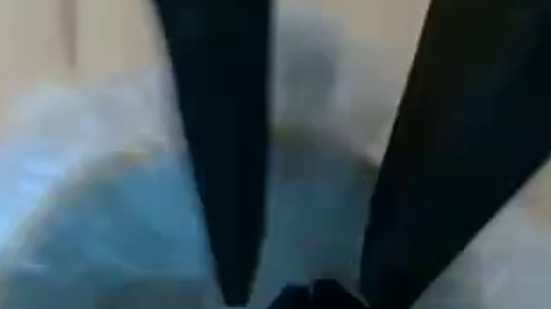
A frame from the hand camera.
When you look at this picture and think about how far things are from the camera, which would you say is nearer, point (x=457, y=153) or point (x=55, y=93)? Answer: Point (x=457, y=153).
What's the distance from my viewpoint to point (x=47, y=208), in m? Roughly is fine. Answer: 0.18 m.
Depth to point (x=422, y=4), please. Report lengths in m. Roughly is fine. Answer: 0.20 m.
Distance, point (x=137, y=22) to point (x=457, y=153), in m? Roughly is fine. Answer: 0.14 m.
Checking: how far is point (x=87, y=25) from my camera right now, in m? Roughly is fine. Answer: 0.19 m.
